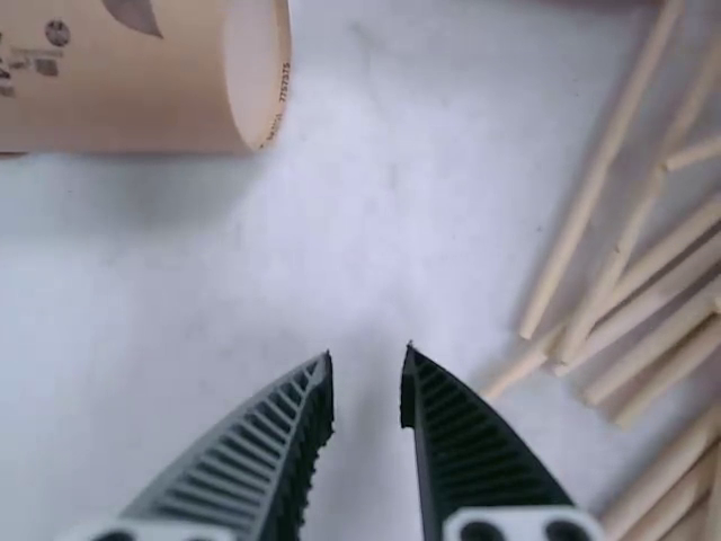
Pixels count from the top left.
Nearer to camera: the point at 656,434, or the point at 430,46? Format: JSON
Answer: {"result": "point at 656,434"}
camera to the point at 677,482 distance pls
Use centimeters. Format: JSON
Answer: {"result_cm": 13.0}
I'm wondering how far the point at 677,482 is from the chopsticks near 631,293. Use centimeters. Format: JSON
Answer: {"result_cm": 4.9}
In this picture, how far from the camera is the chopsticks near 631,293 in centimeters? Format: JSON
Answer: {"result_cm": 13.9}
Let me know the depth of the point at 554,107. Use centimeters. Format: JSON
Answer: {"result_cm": 15.3}
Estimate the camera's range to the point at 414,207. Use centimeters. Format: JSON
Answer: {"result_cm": 15.8}
